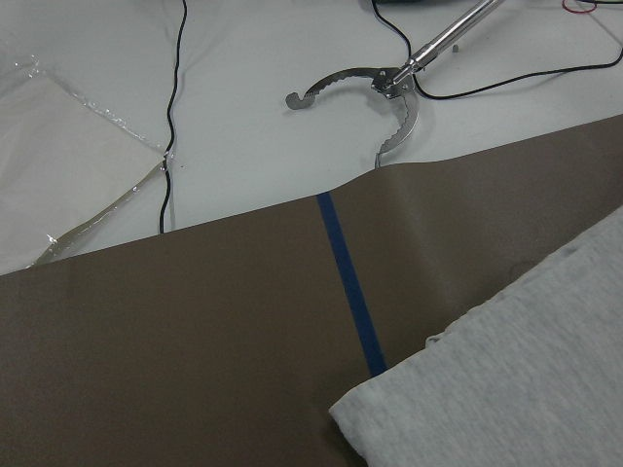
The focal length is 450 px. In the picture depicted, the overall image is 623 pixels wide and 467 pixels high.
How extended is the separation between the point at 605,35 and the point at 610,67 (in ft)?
0.197

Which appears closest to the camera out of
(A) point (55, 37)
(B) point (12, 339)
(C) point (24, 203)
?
(B) point (12, 339)

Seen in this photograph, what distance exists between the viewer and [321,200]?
33.4 centimetres

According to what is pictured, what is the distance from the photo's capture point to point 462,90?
529 millimetres

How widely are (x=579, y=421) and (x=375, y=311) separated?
0.122 m

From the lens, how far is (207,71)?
0.610 m

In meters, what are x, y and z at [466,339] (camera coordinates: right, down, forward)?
(0.088, 0.058, 0.256)

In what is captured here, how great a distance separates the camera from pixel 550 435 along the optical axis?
0.765 ft

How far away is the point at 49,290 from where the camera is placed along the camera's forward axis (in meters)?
0.323

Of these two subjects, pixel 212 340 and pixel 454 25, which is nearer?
pixel 212 340

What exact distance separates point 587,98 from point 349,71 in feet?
0.876

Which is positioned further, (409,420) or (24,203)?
(24,203)

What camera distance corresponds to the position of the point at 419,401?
24.3 centimetres

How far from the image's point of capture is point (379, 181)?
332 millimetres

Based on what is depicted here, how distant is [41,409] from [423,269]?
25.4 cm

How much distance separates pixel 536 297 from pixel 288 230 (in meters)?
0.165

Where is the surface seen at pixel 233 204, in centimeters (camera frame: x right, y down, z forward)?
(-8.4, -3.3, 48.0)

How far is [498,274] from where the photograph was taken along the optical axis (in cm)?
28.6

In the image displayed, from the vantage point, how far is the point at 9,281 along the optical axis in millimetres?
332

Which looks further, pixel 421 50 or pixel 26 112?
pixel 26 112

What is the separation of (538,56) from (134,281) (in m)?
0.520

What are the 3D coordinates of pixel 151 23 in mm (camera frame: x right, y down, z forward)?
(-245, -324, 688)

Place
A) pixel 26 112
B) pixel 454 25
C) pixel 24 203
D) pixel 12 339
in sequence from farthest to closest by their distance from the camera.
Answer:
pixel 26 112 > pixel 454 25 > pixel 24 203 > pixel 12 339
